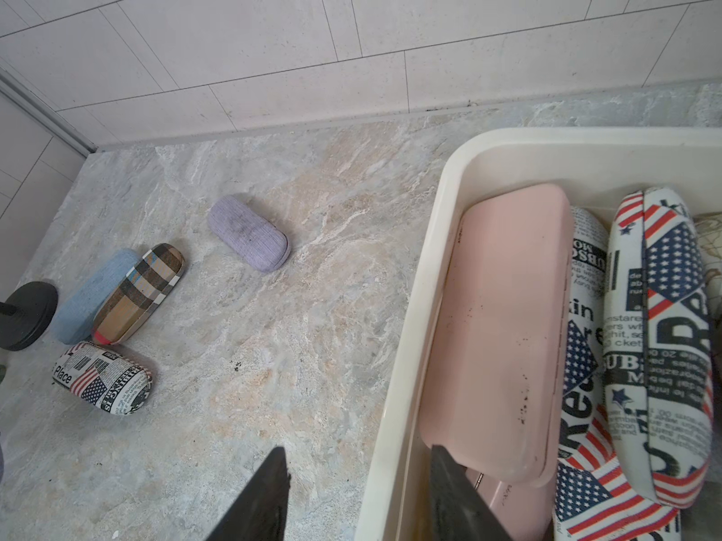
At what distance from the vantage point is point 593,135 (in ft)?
0.65

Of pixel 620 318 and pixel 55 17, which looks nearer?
pixel 620 318

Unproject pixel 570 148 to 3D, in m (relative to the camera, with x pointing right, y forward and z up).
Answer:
(0.135, 0.203, 0.073)

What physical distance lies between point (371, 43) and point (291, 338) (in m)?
0.39

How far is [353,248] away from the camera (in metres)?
0.42

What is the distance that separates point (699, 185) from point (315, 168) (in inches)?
16.93

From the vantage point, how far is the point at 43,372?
46.3 centimetres

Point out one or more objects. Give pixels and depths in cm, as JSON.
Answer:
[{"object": "plaid case", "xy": [137, 293], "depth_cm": 44.1}, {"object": "newsprint case", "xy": [103, 384], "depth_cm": 38.0}, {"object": "pink case", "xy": [497, 327], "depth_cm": 17.3}, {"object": "blue case", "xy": [93, 294], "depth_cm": 45.5}, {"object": "lilac case", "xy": [248, 232], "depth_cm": 42.8}]

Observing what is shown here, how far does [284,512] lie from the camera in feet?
0.27

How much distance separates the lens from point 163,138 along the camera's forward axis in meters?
0.63

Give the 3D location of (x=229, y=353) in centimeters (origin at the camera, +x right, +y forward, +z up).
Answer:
(-17.6, 39.7, -10.5)

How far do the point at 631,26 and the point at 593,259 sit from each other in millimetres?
364

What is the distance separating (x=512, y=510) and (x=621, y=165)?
22.4 centimetres

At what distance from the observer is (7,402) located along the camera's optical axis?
0.45m

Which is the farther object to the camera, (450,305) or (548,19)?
(548,19)

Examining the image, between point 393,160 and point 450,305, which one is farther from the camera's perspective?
point 393,160

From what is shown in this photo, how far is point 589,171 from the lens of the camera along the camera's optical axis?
0.694ft

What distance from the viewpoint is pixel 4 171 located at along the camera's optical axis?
596 millimetres
